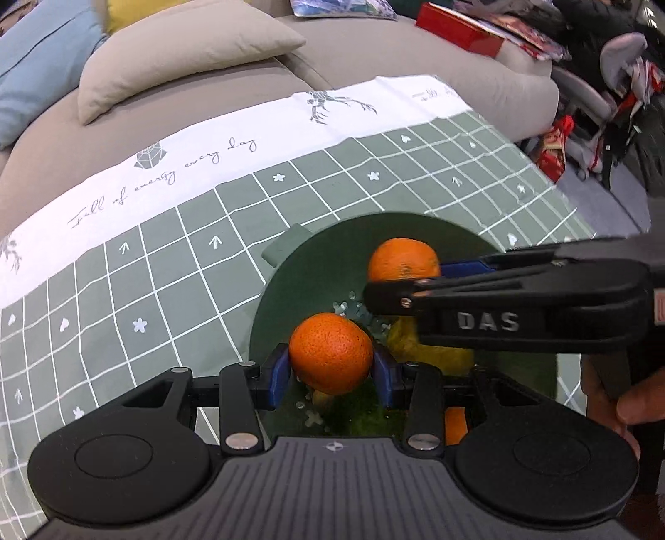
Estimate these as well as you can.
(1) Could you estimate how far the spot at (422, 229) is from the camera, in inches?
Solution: 8.5
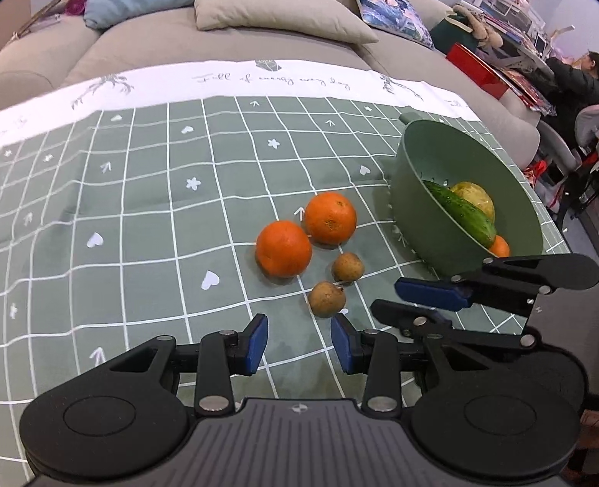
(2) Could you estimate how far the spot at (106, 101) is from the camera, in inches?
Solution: 12.1
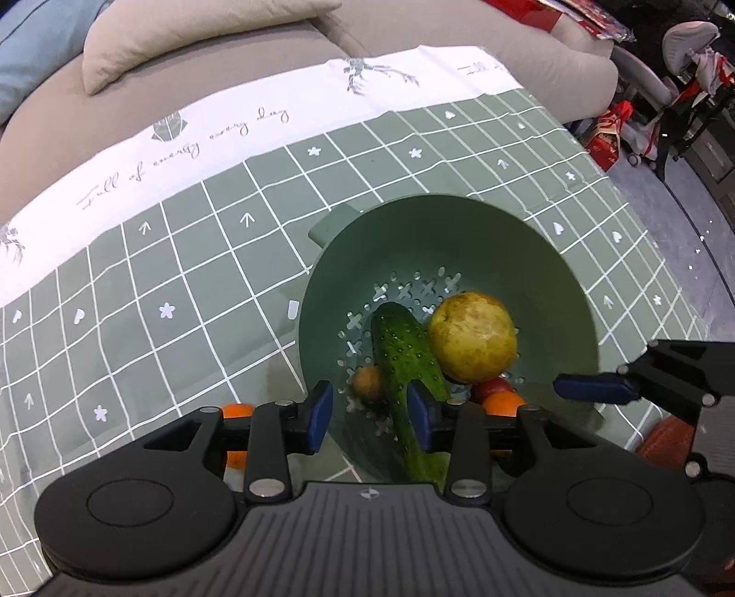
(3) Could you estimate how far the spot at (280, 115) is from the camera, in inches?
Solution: 13.5
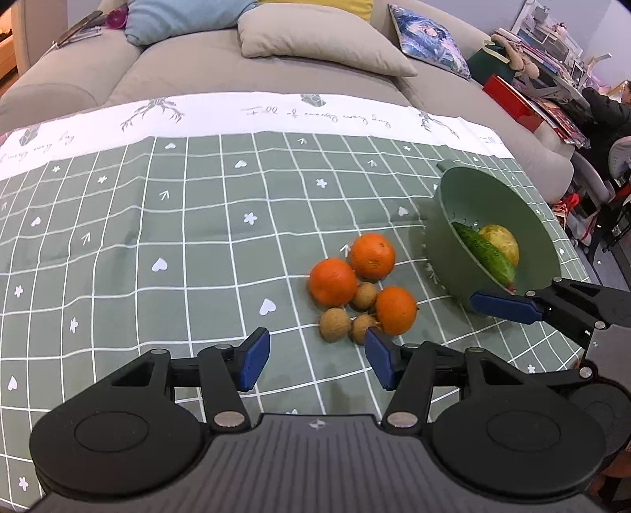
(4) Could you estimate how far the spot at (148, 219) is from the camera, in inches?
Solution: 10.6
